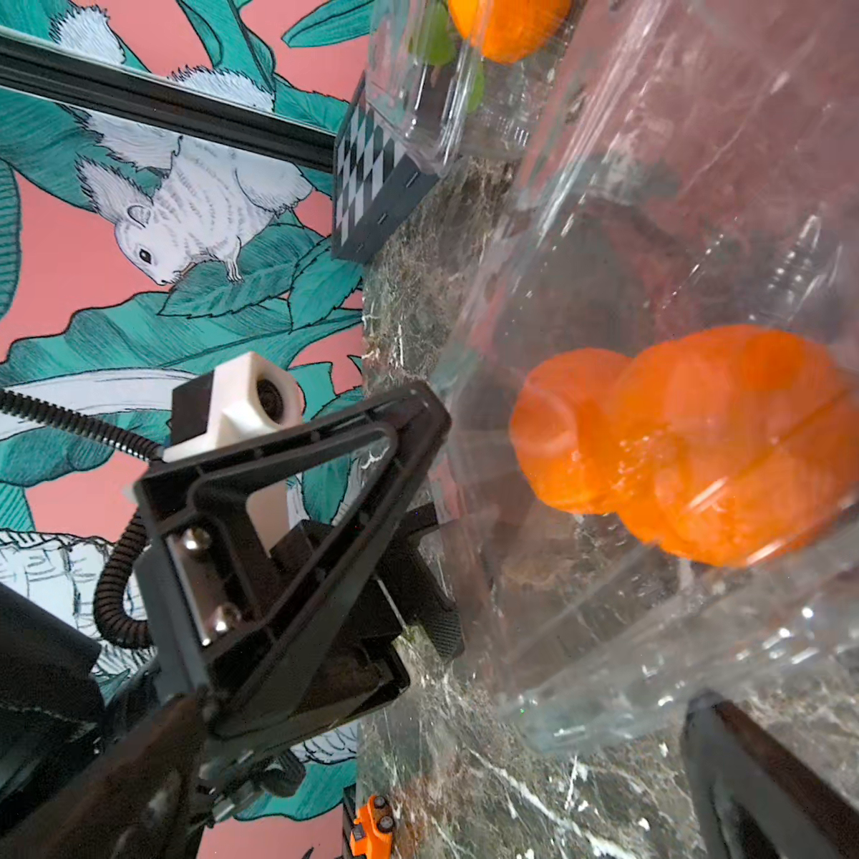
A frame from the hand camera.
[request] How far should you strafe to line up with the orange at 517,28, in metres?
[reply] right: 0.032 metres
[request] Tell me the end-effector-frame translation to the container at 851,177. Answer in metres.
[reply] right: 0.109 metres, up: 0.090 metres, forward: 0.083 metres
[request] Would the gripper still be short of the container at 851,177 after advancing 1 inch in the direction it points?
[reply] yes
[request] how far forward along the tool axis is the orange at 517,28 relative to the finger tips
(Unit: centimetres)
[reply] 20.9 centimetres
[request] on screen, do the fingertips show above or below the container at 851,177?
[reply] below
